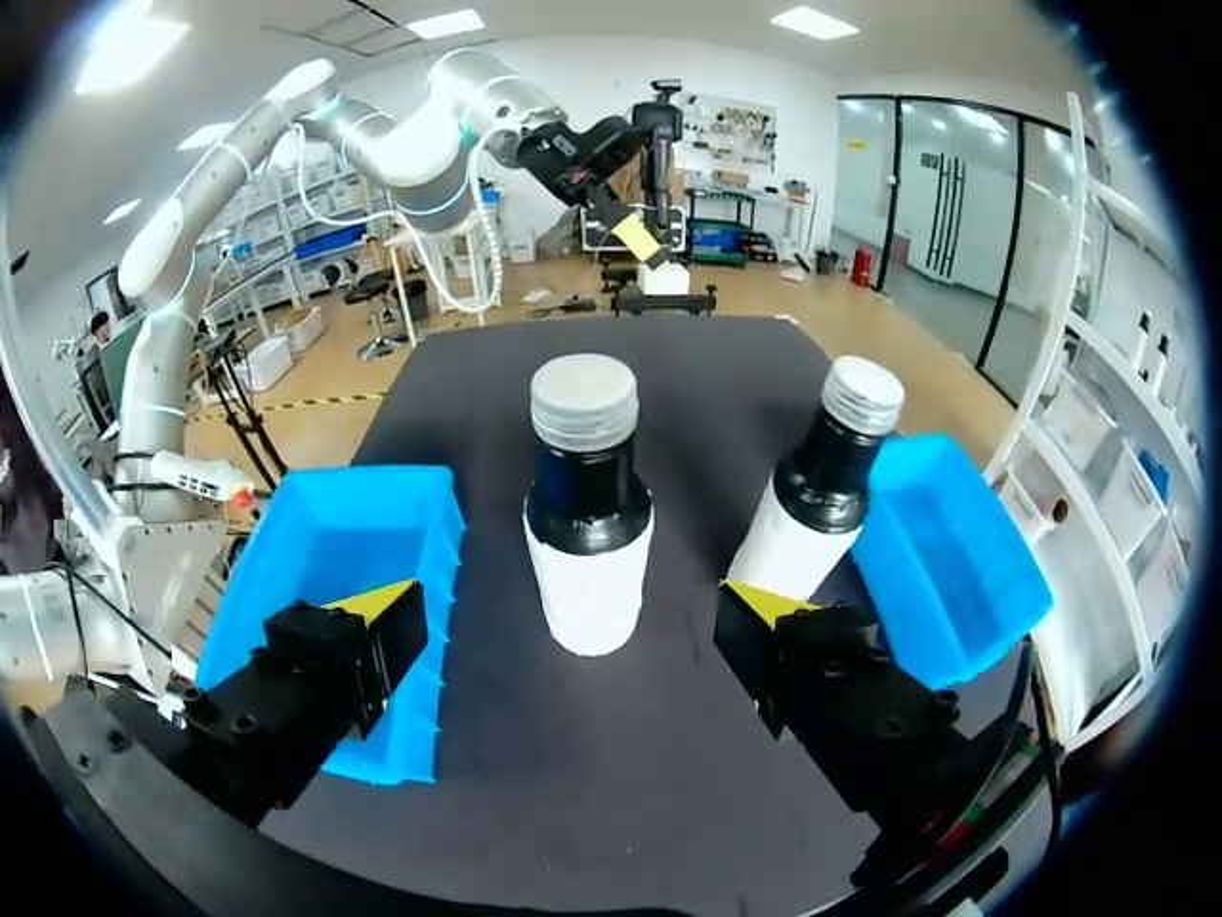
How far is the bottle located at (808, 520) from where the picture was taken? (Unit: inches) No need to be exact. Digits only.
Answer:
7
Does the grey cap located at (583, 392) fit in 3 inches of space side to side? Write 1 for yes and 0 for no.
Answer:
1
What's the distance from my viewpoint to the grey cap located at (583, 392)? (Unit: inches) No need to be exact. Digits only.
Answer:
6
